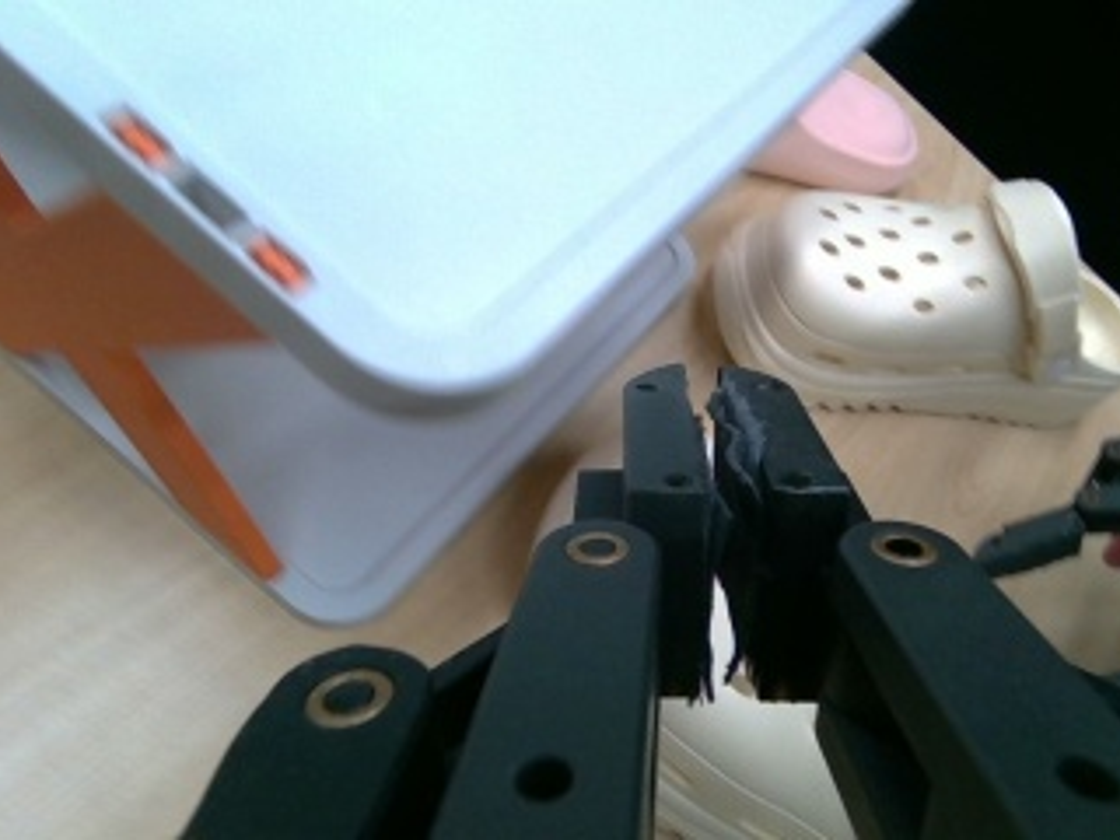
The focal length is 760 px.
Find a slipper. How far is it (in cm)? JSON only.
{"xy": [908, 306], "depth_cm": 33.5}
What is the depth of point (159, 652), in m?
0.227
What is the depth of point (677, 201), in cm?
14.8
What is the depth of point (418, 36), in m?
0.139
